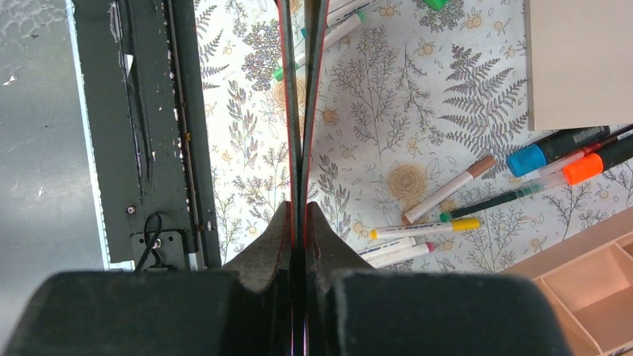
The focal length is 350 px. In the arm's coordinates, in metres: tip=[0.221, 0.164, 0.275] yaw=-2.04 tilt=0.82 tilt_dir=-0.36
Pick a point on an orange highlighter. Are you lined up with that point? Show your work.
Orange highlighter: at (622, 150)
Spot straight below the gripper: (328, 167)
Error right in the picture ≈ 0.312 m
Error up in the picture ≈ 0.021 m
Picture right, in the arm's axes = (cos(yaw), sin(yaw)) = (cos(-2.04), sin(-2.04)) = (-0.452, -0.892)
Picture up, in the arm's axes = (-sin(yaw), cos(yaw)) = (0.892, -0.452)
Move = error right × picture right + error up × picture up = 0.312 × (-0.452, -0.892) + 0.021 × (0.892, -0.452) = (-0.122, -0.288) m
Goal = tip + move = (0.221, 0.164) + (-0.122, -0.288) = (0.099, -0.124) m
Length of the move = √((-0.122)² + (-0.288)²) = 0.313 m
Lined up (within 0.02 m)? 0.313 ≥ 0.02, so no
